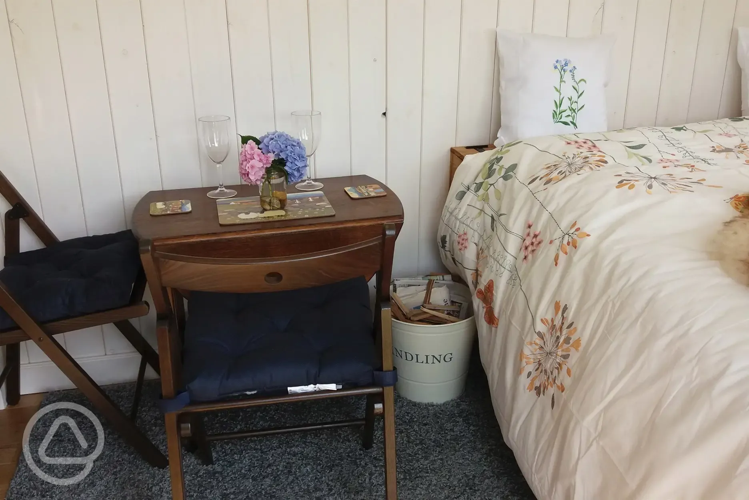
Edge to edge, how wide is the floral bouquet located at [272, 166] (m)?
Around 0.16 m.
Could you tell me the width of the cream enamel bucket (m)?
Around 0.25 m.
Is the wine glass located at [216, 148] farther from the camera than the navy blue seat cushion located at [279, 340], or is it the other way around?
The wine glass.
Roughly how long would you say the navy blue seat cushion located at [279, 340] is (m)?
Around 0.43 m.
Next: overall length of the wine glass located at [216, 148]. Answer in m.
Around 0.22 m.
